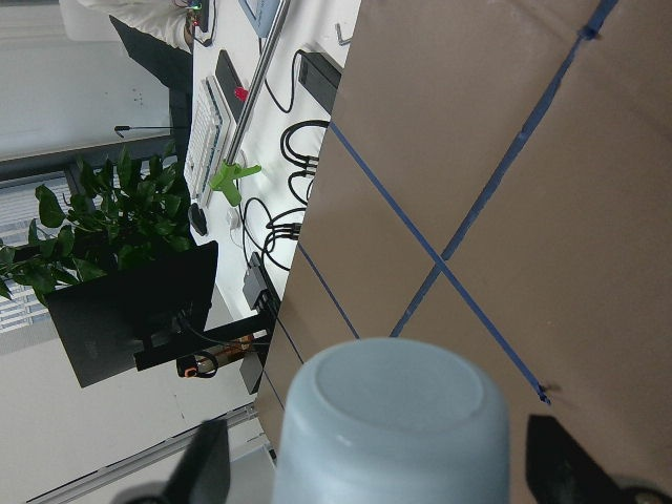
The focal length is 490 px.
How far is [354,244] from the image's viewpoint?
0.65 meters

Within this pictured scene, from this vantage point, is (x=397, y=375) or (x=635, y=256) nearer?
(x=397, y=375)

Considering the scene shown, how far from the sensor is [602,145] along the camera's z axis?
33.5cm

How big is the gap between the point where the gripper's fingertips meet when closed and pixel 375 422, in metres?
0.03

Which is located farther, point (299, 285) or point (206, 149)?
point (206, 149)

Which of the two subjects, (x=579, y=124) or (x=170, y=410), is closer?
(x=579, y=124)

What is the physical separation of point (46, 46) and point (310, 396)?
3644mm

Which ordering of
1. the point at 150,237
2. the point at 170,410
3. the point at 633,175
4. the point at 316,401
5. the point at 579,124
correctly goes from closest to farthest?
the point at 316,401, the point at 633,175, the point at 579,124, the point at 170,410, the point at 150,237

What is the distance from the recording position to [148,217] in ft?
9.22

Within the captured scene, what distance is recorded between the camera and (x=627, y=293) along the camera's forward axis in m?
0.35

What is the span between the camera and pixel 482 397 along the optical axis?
0.11m

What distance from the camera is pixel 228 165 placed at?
940mm

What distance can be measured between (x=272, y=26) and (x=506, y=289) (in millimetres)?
530

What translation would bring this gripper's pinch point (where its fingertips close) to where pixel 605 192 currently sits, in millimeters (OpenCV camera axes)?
(176, -99, 183)

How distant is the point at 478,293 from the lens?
47.7 cm

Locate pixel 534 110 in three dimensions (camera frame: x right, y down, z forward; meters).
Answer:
(0.150, -0.108, 0.372)

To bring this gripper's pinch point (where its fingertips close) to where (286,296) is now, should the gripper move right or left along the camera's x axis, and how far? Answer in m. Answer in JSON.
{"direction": "left", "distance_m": 0.108}

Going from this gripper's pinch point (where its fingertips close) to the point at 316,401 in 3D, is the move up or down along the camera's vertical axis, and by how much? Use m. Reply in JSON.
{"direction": "up", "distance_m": 0.022}

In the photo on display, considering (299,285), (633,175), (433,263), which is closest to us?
(633,175)

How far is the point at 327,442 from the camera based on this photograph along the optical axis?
126mm

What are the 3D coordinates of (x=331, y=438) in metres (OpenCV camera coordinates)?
(-0.002, 0.048, 0.125)

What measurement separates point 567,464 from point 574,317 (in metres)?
0.30

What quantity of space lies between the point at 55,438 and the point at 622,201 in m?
2.47

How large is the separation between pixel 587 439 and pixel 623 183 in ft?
0.73

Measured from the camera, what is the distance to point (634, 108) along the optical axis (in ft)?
1.02

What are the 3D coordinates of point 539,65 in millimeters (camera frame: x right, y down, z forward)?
(148, -137, 359)

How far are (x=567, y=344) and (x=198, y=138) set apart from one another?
1.05 meters
